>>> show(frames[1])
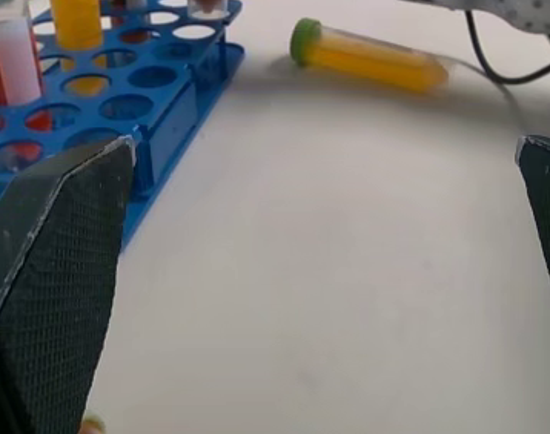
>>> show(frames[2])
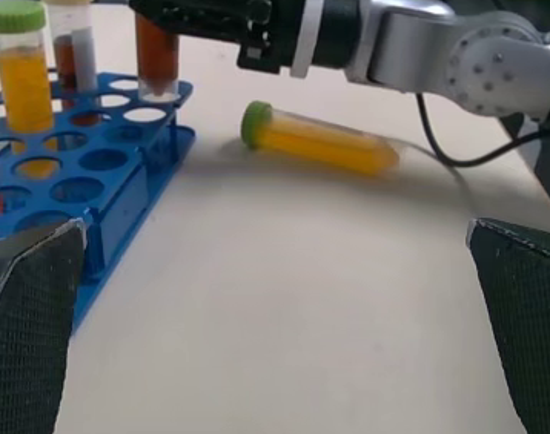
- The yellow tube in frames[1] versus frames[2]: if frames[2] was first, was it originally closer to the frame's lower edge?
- Yes
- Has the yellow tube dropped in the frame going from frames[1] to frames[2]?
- Yes
